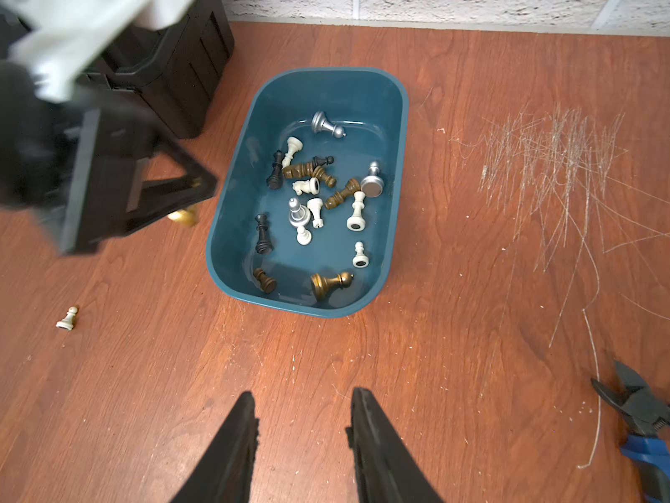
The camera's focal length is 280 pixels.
(1) How far away from the viewer does the surface at (490, 449) sit in cm? Just the number.
Solution: 23.9
(2) Figure out whether the surface at (471, 271) or the surface at (410, 21) is nearer the camera.
Solution: surface at (471, 271)
(3) Distance from the surface at (320, 68) to the surface at (410, 21) in cm? Just the number.
Solution: 21.3
(4) What's the depth to the surface at (320, 68) in cm? Just the number.
Solution: 30.7
